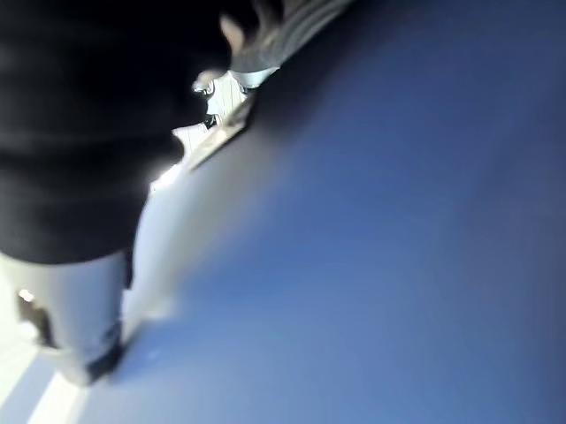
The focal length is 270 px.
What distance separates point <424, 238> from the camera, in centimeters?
8.1

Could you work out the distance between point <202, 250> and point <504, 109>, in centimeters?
9.6

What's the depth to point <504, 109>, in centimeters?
6.8

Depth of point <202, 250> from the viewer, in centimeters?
9.3

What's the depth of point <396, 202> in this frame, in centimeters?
7.7

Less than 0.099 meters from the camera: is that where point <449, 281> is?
yes

